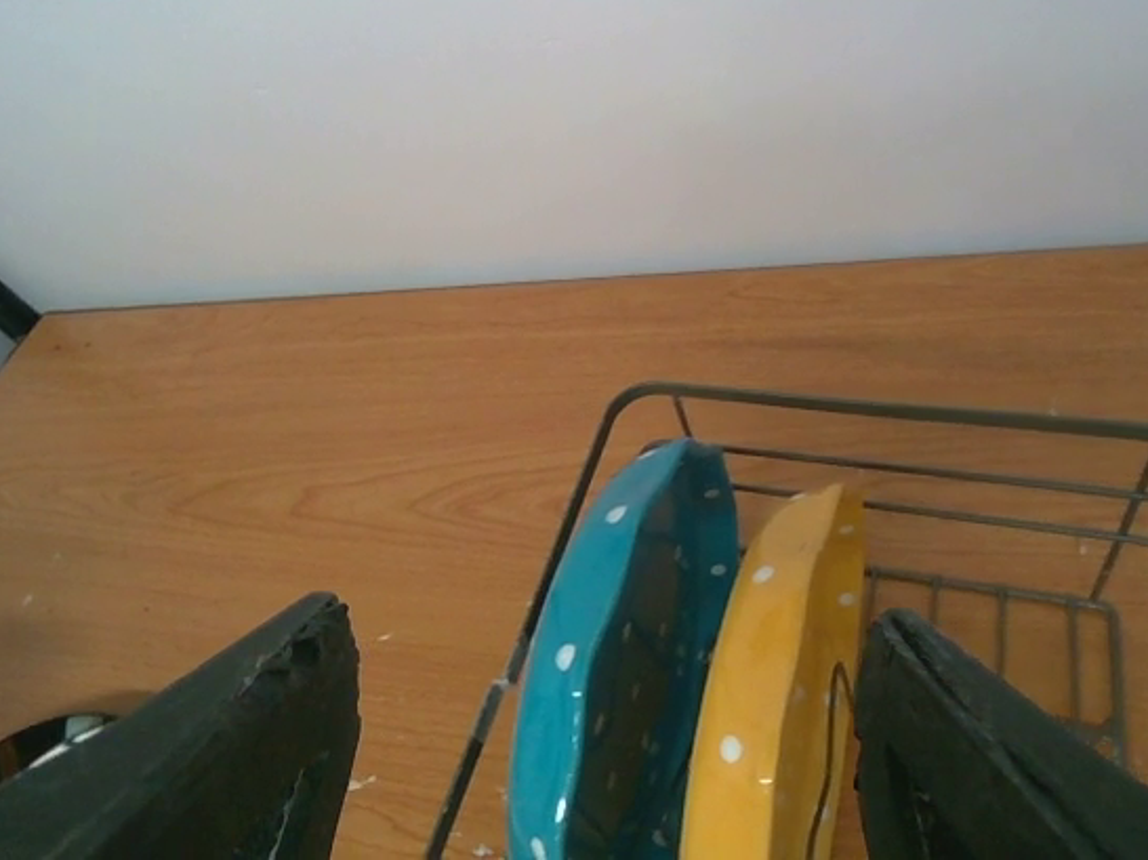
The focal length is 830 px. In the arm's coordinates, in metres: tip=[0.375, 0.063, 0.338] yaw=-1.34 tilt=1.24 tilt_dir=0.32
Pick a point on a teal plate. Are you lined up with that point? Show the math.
Teal plate: at (617, 669)
Spot straight below the gripper: below the image
Offset right in the image ~ -0.042 m
Offset up in the image ~ 0.062 m
Image right, in the arm's axes = (cos(yaw), sin(yaw)) = (cos(-1.34), sin(-1.34)) = (0.229, -0.973)
Image up, in the arm's axes = (-sin(yaw), cos(yaw)) = (0.973, 0.229)
Move = offset right * image right + offset up * image up = -0.042 * (0.229, -0.973) + 0.062 * (0.973, 0.229) = (0.051, 0.055) m
Goal = tip + move = (0.375, 0.063) + (0.051, 0.055) = (0.426, 0.118) m
Length of the move = sqrt(0.051**2 + 0.055**2) = 0.075 m
Lined up (within 0.02 m)? 0.075 >= 0.02, so no
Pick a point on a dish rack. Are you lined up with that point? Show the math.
Dish rack: at (1098, 587)
Spot straight below the gripper: below the image
Offset right in the image ~ 0.151 m
Offset up in the image ~ 0.140 m
Image right, in the arm's axes = (cos(yaw), sin(yaw)) = (cos(-1.34), sin(-1.34)) = (0.229, -0.973)
Image up, in the arm's axes = (-sin(yaw), cos(yaw)) = (0.973, 0.229)
Move = offset right * image right + offset up * image up = 0.151 * (0.229, -0.973) + 0.140 * (0.973, 0.229) = (0.171, -0.115) m
Goal = tip + move = (0.375, 0.063) + (0.171, -0.115) = (0.546, -0.052) m
Length of the move = sqrt(0.171**2 + (-0.115)**2) = 0.206 m
Lined up (within 0.02 m)? 0.206 >= 0.02, so no
